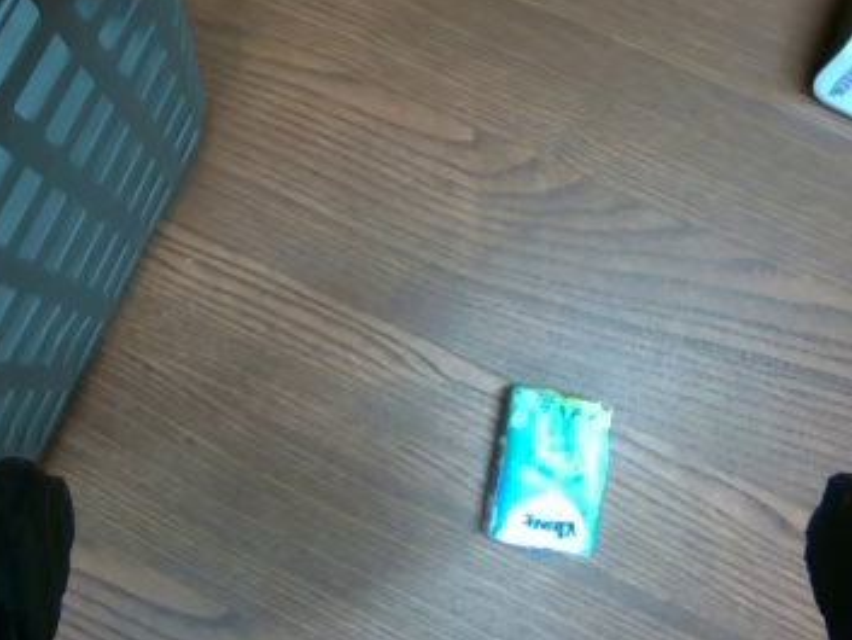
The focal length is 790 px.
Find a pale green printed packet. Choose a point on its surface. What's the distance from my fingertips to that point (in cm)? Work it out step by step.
Where the fingertips would meet: pixel (424, 510), depth ≈ 9.5 cm
Pale green printed packet: pixel (556, 445), depth ≈ 38.7 cm
Forward = object depth - fingertip depth = 38.7 - 9.5 = 29.2 cm
Right of the fingertips ≈ 6.2 cm
Down from the fingertips ≈ 7.1 cm
Total distance = sqrt(forward^2 + right^2 + down^2) = sqrt(29.2^2 + 6.2^2 + 7.1^2) = 30.7 cm
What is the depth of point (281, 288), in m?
0.428
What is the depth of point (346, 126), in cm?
45.1
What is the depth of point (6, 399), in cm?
30.1
